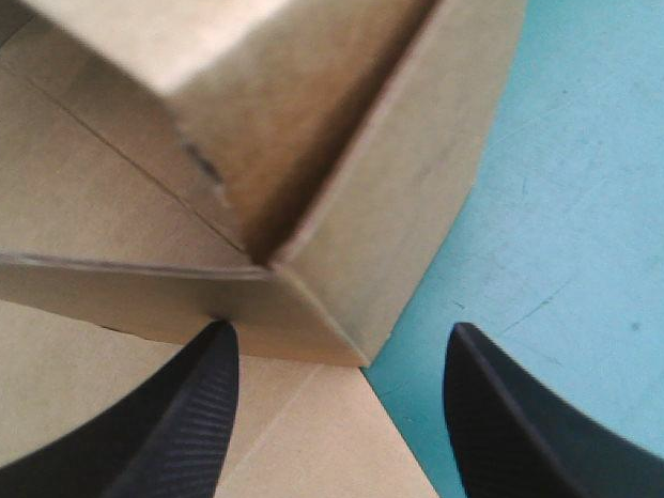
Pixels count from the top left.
### How far does the camera sit from the spot at pixel 578,291 (mm)? No need to be exact. Reply in plain English.
Depth: 240 millimetres.

### what depth is the spot at pixel 188,197 at
Report lengths in mm. No need to be exact. Reply in plain English.
That's 273 millimetres.

### In this picture, how far from the camera is the spot at pixel 53,114 (mm)? No need to be exact. Reply in plain English.
Close to 296 millimetres.

### In this picture, how far from the camera is the spot at pixel 433,468 (mm)? No need to be exact. Reply in plain English.
The spot at pixel 433,468 sits about 232 millimetres away.

### Tell me how far into the scene the spot at pixel 537,12 sits, measured from the camera. Report lengths in mm. No need to be exact. Reply in plain English.
The depth is 274 millimetres.

### Checking: how far is the spot at pixel 436,384 from my camera right now (mm)? No need to be exact. Reply in plain English.
Maybe 240 millimetres.

### What's the camera's distance to the spot at pixel 611,421 (mm)? No need to be exact. Reply in plain English.
Looks like 227 millimetres.

### How much is the distance from the spot at pixel 53,114 to the spot at pixel 188,197 (mm)? No need to be exact. Reply in plain English.
Somewhere around 98 millimetres.

